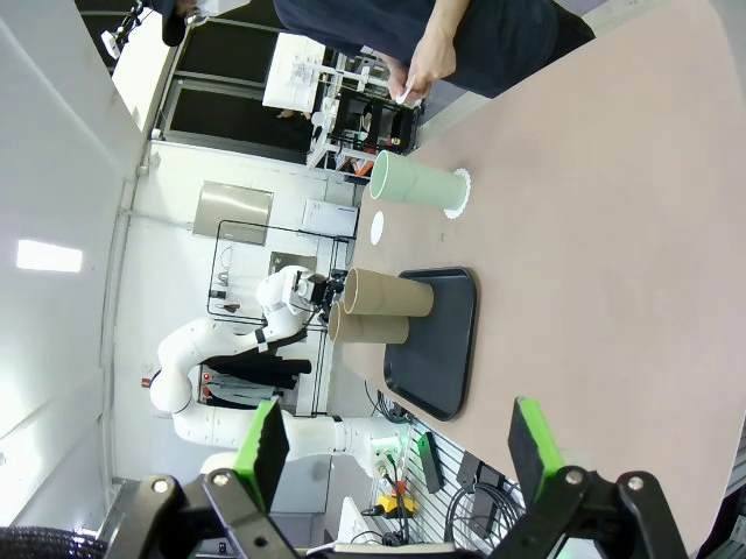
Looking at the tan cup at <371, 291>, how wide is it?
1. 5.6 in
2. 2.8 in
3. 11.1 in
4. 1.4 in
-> 2. 2.8 in
